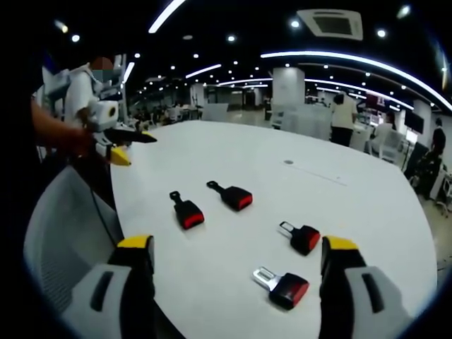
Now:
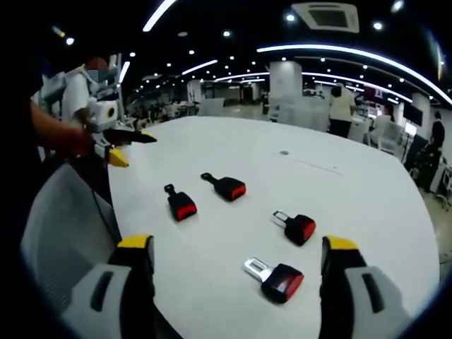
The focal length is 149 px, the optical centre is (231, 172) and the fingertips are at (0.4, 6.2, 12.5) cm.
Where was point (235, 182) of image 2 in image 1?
[242, 192]
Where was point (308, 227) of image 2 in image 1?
[313, 237]
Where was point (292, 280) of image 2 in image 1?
[298, 288]
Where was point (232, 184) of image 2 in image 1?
[238, 194]
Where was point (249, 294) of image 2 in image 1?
[256, 301]
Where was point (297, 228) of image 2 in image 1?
[303, 238]
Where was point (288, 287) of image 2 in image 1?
[295, 294]
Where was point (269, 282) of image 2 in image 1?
[277, 291]
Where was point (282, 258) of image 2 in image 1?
[289, 268]
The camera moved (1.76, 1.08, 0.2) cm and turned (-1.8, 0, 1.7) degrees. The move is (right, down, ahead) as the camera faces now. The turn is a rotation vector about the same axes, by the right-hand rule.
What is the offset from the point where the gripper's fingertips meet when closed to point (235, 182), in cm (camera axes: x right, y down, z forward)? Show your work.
Match in image 1: (242, 192)
Lens distortion: small
Without the rotation = (242, 192) rotated by (1.8, 0, -1.7) degrees = (242, 187)
Parallax in x = 242 - 235 = 7 px, too small to triangulate
Estimated depth ≈ 35.8 cm
Right of the camera = (x - centre x) * depth / focal length = (235 - 231) * 35.8 / 149 = 1.0 cm
Down from the camera = (y - centre y) * depth / focal length = (182 - 172) * 35.8 / 149 = 2.4 cm
From the fingertips = (right, down, depth) - fingertips = (1.0, 2.4, 35.8) - (0.4, 6.2, 12.5) = (0.6, -3.8, 23.3) cm
Between the fingers? no
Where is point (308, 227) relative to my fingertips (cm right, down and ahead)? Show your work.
Match in image 1: (313, 237)
Lens distortion: too large to triangulate
Estimated depth ≈ 22.0 cm
Right of the camera ≈ 13.3 cm
Down from the camera ≈ 9.4 cm
From the fingertips = (right, down, depth) - fingertips = (13.3, 9.4, 22.0) - (0.4, 6.2, 12.5) = (12.9, 3.2, 9.5) cm
Between the fingers? no
